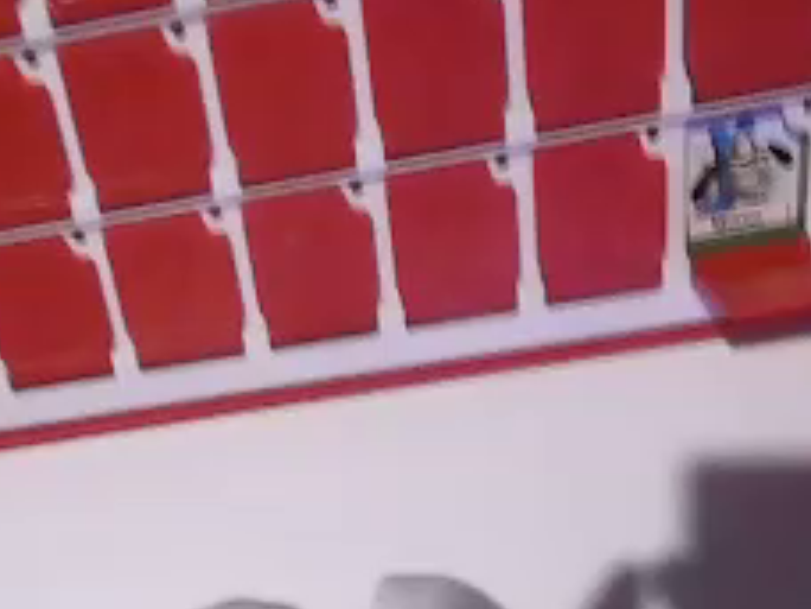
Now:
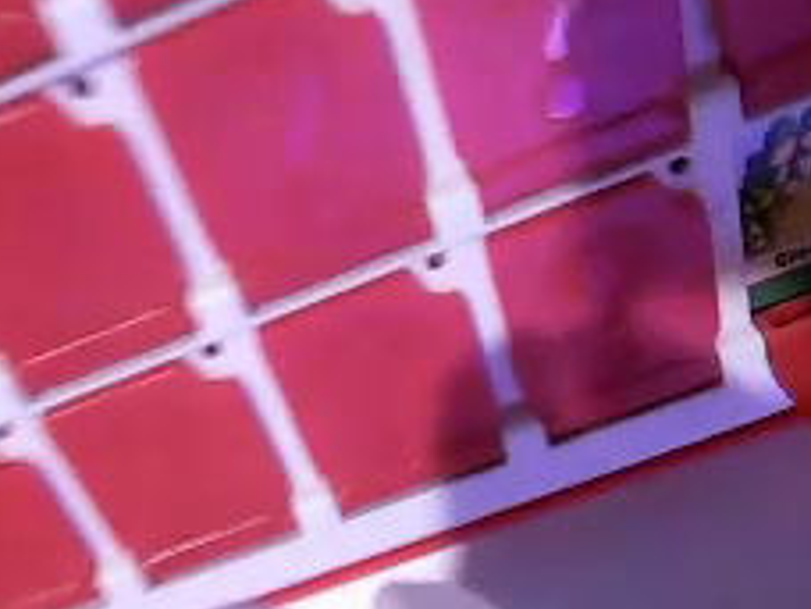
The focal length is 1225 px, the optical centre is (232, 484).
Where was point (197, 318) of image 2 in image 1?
[503, 135]
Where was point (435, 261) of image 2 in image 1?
[653, 134]
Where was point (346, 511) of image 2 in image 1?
[549, 307]
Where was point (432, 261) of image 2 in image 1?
[651, 133]
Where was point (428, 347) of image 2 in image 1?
[633, 194]
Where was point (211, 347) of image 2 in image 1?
[504, 158]
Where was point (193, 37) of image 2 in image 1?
out of view
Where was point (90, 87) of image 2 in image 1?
out of view
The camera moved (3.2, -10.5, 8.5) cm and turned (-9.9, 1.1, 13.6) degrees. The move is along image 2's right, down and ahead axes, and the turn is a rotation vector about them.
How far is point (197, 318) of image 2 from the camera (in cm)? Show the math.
Match in image 1: (503, 135)
Lens distortion: small
Corrected for the turn = (503, 135) rotated by (9.9, -1.1, -13.6) degrees = (375, -161)
Parallax in y = -161 − 318 = -479 px
Pixels from centre = -161 − 484 = -645 px
Depth = (focal length × move down − pixels from centre × move ahead) ÷ parallax = (1225 × (-10.5) − (-645) × 8.5) ÷ (-479) = (-12862.5 − (-5482.5)) ÷ (-479) = -7380 ÷ (-479) = 15.4 cm
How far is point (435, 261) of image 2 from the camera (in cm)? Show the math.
Match in image 1: (653, 134)
Lens distortion: small
Corrected for the turn = (653, 134) rotated by (9.9, -1.1, -13.6) degrees = (531, -200)
Parallax in y = -200 − 261 = -461 px
Pixels from centre = -200 − 484 = -684 px
Depth = (focal length × move down − pixels from centre × move ahead) ÷ parallax = (1225 × (-10.5) − (-684) × 8.5) ÷ (-461) = (-12862.5 − (-5814)) ÷ (-461) = -7048.5 ÷ (-461) = 15.3 cm
